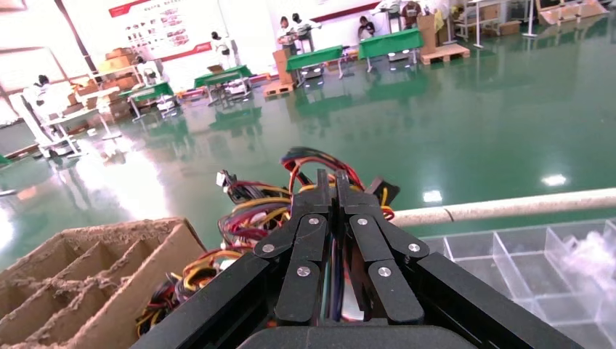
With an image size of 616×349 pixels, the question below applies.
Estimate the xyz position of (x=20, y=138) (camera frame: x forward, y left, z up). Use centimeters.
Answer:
(567.0, 522.9, 70.4)

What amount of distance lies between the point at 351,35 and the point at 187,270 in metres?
7.241

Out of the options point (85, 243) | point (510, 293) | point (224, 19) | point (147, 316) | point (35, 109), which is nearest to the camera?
point (147, 316)

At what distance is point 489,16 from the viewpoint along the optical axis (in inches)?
258.13

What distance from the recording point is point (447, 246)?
489mm

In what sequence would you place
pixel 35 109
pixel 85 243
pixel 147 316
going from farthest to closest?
pixel 35 109 → pixel 85 243 → pixel 147 316

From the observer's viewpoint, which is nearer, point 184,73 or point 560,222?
point 560,222

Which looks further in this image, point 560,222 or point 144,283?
point 560,222

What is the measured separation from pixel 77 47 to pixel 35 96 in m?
1.551

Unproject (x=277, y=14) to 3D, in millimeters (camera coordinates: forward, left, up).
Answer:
(6531, 673, 3379)

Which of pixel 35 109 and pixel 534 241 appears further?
pixel 35 109

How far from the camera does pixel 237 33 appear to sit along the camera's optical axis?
21.895 feet

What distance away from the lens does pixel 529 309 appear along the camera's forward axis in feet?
1.234

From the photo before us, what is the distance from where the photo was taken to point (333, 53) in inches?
244.27

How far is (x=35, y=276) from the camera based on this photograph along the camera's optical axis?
48.6 cm

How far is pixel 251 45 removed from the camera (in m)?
6.782

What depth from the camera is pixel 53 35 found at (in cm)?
600.8

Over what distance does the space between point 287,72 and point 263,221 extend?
6.237 m

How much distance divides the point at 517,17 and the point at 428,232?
806.9 cm

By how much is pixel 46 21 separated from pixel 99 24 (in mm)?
825

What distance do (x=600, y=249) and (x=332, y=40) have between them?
704.3cm

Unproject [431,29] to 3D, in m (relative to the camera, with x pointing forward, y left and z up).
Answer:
(5.909, -2.278, 2.777)

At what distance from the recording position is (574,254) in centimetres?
43.0
